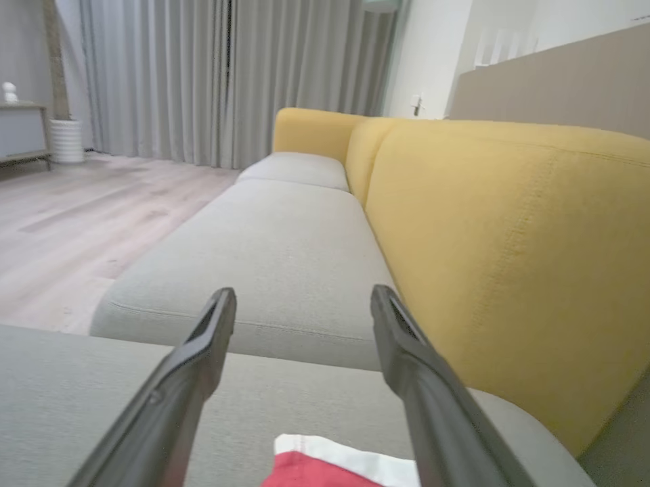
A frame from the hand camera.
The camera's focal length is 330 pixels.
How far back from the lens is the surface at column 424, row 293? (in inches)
It's about 24.6 inches away.
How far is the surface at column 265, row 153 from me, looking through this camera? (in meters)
About 3.619 meters from the camera.
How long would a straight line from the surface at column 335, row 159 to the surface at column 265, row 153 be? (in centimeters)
They're about 121.6 centimeters apart.
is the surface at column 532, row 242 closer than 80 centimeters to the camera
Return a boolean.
true
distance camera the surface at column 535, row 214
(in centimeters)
Its depth is about 43.6 centimeters.
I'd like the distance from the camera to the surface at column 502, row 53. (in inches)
Its depth is about 59.8 inches.
